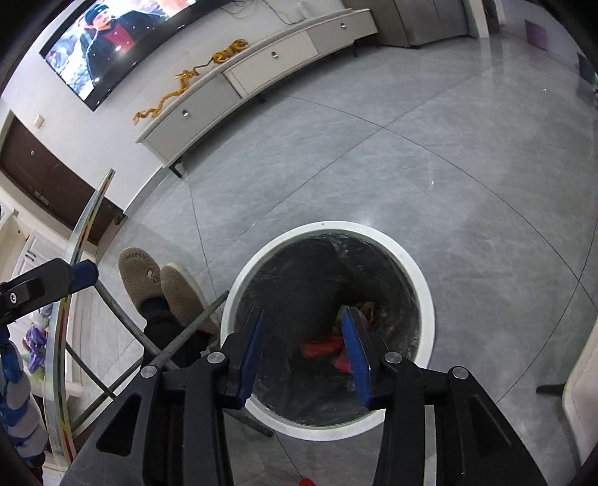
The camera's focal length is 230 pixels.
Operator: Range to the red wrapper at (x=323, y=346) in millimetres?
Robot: 390 millimeters
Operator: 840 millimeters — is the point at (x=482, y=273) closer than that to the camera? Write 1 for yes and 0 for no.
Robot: 1
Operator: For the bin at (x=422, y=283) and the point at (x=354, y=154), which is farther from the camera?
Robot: the point at (x=354, y=154)
